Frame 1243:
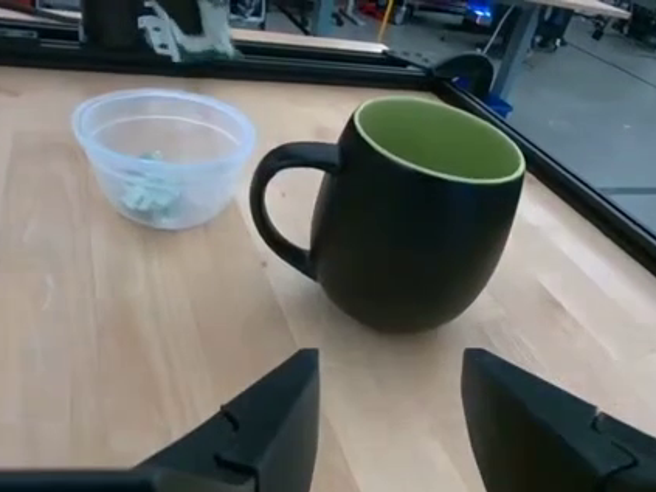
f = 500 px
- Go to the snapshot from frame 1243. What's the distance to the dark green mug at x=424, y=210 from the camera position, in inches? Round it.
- about 8 inches
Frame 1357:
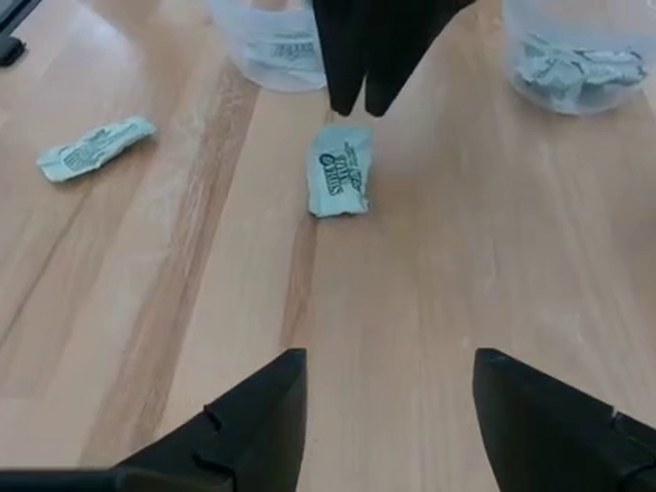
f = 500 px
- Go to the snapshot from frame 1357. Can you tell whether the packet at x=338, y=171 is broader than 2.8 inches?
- no
